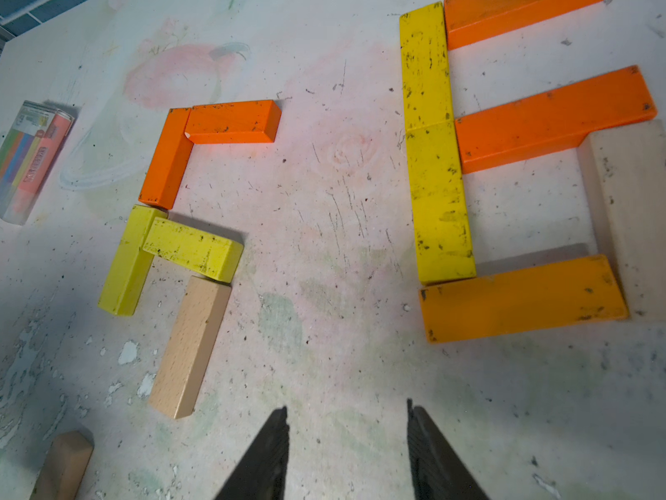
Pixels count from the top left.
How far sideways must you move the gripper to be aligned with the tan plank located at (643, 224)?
13.8 cm to the right
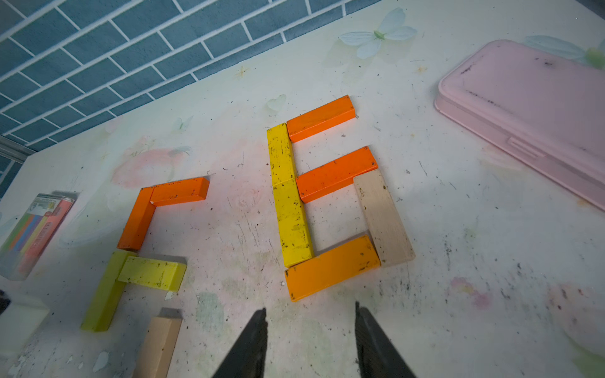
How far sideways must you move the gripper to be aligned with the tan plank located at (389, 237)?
7.5 cm to the right
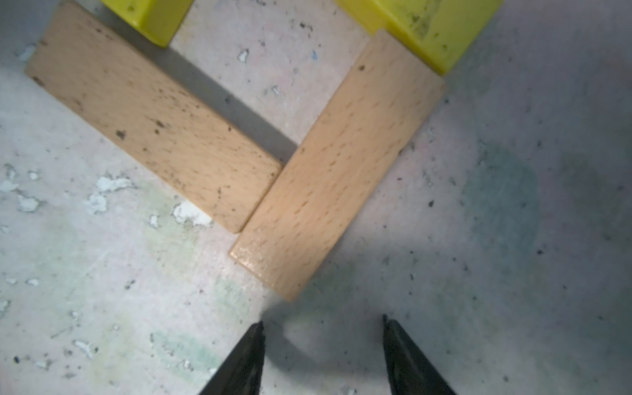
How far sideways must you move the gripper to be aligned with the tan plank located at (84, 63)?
8.5 cm to the left
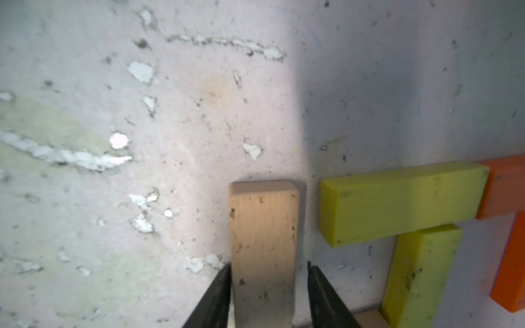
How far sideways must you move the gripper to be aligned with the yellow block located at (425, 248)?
8.8 cm to the right
